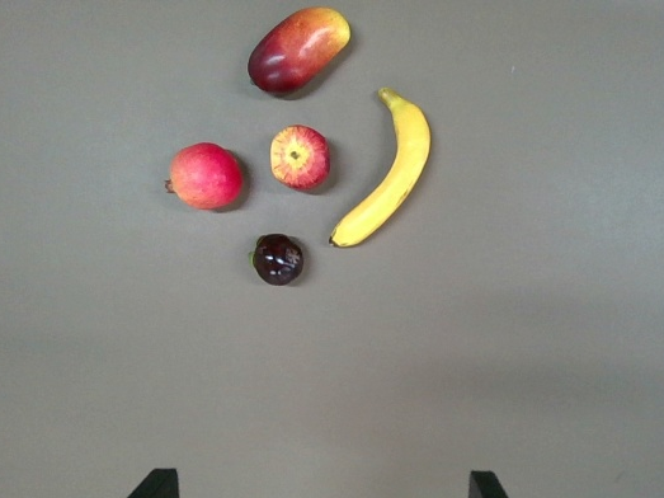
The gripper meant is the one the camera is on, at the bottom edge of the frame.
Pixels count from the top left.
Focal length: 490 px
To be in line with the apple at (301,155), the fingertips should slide 2 in to the left.
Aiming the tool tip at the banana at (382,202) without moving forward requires 2 in to the right and 6 in up.
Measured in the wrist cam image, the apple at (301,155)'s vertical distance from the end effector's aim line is 8 in up.
